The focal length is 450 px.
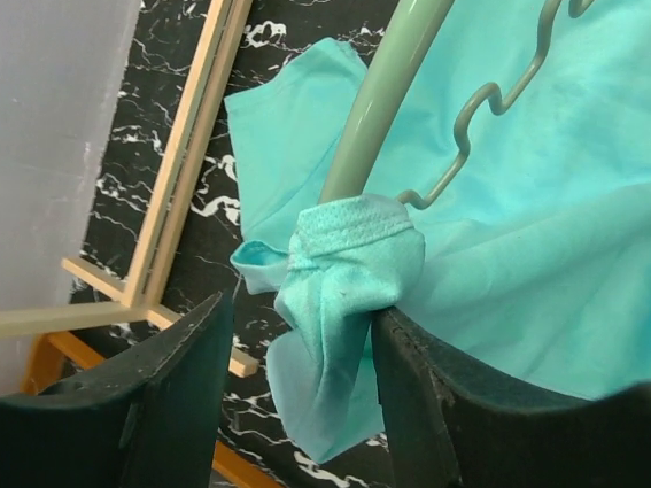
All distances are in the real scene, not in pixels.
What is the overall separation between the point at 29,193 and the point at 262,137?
273 mm

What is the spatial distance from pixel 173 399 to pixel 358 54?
358 mm

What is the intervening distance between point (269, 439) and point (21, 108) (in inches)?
16.09

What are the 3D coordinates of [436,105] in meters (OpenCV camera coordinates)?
(0.085, -0.106, 0.348)

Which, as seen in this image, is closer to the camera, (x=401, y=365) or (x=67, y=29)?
(x=401, y=365)

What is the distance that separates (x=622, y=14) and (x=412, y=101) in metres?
0.137

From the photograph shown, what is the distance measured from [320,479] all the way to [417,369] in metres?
0.340

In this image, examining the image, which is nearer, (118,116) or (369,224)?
(369,224)

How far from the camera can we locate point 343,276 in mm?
127

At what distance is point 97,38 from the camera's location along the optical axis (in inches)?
18.97

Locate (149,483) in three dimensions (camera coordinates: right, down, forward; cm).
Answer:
(-2.9, 4.0, 7.3)

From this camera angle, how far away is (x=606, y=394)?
0.291 meters

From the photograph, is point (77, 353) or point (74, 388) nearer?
point (74, 388)

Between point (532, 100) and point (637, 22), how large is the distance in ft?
0.221

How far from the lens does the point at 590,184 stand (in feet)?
0.919

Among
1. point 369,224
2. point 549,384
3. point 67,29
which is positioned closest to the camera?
point 369,224

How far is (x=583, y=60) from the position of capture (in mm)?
293

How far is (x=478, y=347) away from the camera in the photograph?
299 mm

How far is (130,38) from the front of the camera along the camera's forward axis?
500 millimetres

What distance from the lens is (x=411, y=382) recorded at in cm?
9.4

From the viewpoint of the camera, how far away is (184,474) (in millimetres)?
93

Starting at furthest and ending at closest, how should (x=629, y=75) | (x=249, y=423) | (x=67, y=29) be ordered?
1. (x=67, y=29)
2. (x=249, y=423)
3. (x=629, y=75)

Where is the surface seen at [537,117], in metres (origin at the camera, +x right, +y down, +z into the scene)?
(0.143, -0.085, 0.309)
